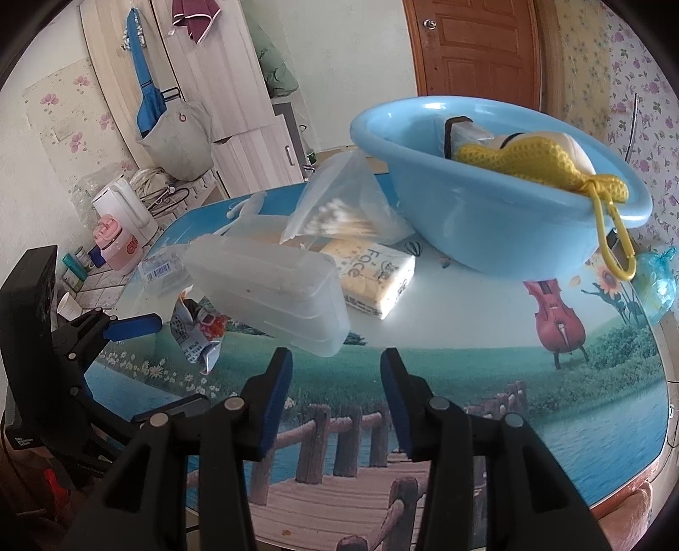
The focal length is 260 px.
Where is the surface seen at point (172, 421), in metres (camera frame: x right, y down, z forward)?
(-0.055, 0.045, 0.066)

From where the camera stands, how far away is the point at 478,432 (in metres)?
0.066

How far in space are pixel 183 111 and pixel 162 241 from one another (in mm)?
714

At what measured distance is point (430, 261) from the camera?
192 millimetres

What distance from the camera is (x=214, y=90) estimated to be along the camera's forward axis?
663 millimetres

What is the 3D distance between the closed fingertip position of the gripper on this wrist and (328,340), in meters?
0.016

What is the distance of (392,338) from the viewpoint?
0.512 feet

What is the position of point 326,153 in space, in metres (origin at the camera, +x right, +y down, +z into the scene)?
(-0.064, -0.871, 1.554)

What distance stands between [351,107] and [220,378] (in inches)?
64.59

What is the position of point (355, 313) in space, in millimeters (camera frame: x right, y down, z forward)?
(13, 18, 174)

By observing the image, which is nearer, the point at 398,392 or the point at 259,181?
the point at 398,392

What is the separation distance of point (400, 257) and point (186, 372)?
178 mm

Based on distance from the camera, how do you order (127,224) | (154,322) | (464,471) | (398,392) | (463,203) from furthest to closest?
(127,224), (154,322), (463,203), (398,392), (464,471)

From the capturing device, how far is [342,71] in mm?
1128

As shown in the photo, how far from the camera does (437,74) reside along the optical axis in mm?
1063

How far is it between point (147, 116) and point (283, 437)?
1.069m

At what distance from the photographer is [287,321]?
13.6cm

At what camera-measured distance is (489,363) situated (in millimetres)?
130

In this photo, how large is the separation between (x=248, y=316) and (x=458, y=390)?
137mm

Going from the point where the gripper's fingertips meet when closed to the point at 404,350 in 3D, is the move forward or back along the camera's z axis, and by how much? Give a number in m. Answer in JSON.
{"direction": "forward", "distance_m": 0.020}

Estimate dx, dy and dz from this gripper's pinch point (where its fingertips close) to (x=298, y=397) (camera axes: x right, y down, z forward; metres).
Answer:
(-0.024, 0.029, 0.013)

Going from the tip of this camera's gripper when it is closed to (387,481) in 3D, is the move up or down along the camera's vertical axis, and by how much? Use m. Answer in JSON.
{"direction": "down", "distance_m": 0.061}

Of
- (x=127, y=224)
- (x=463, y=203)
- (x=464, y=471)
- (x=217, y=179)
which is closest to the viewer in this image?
(x=464, y=471)

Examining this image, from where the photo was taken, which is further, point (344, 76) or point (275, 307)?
point (344, 76)

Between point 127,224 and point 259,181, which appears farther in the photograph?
point 259,181

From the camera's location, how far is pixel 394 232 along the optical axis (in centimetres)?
17.5

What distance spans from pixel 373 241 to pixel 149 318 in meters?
0.205
